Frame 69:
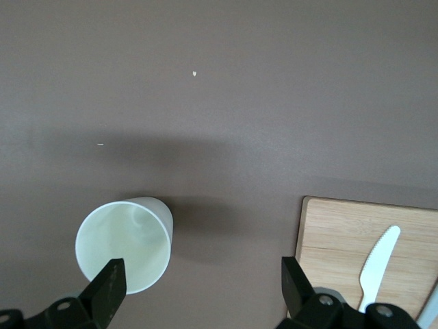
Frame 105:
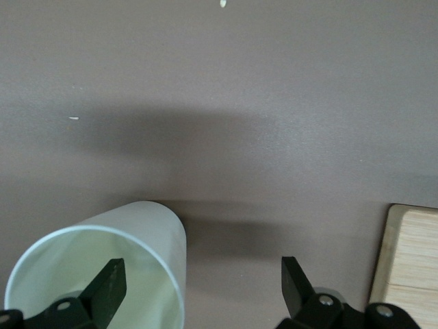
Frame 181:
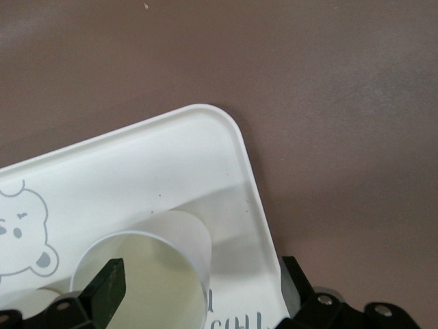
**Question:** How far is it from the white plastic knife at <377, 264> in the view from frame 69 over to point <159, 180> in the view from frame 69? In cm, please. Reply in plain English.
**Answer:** The actual distance between the white plastic knife at <377, 264> in the view from frame 69 and point <159, 180> in the view from frame 69 is close to 25 centimetres.

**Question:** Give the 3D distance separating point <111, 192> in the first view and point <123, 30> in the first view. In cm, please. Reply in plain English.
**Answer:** The direct distance between point <111, 192> in the first view and point <123, 30> in the first view works out to 17 centimetres.

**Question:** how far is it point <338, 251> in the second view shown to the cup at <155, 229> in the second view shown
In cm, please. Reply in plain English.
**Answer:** The distance of point <338, 251> in the second view shown from the cup at <155, 229> in the second view shown is about 13 centimetres.

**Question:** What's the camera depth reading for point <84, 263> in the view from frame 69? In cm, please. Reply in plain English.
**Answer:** The distance between the lens and point <84, 263> in the view from frame 69 is 21 centimetres.

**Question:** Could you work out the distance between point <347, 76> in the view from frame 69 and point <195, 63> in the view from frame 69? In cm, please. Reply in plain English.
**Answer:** Straight-line distance, point <347, 76> in the view from frame 69 to point <195, 63> in the view from frame 69: 17 centimetres.

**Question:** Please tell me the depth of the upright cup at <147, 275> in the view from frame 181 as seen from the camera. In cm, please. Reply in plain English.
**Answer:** The range from the camera to the upright cup at <147, 275> in the view from frame 181 is 20 centimetres.

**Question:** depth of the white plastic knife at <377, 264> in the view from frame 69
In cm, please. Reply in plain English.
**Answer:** The white plastic knife at <377, 264> in the view from frame 69 is at a depth of 28 centimetres.

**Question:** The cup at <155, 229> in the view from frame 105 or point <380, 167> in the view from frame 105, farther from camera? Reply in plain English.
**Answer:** Of the cup at <155, 229> in the view from frame 105 and point <380, 167> in the view from frame 105, the more distant from the viewpoint is point <380, 167> in the view from frame 105.

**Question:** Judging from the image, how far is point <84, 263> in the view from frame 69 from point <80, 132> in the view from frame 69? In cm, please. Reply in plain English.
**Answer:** Point <84, 263> in the view from frame 69 and point <80, 132> in the view from frame 69 are 14 centimetres apart.

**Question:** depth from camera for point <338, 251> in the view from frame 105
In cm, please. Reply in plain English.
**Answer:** Relative to the camera, point <338, 251> in the view from frame 105 sits at a depth of 19 centimetres.

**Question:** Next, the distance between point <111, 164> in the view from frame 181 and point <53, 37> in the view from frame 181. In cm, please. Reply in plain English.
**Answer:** A straight line from point <111, 164> in the view from frame 181 to point <53, 37> in the view from frame 181 would be 12 centimetres long.

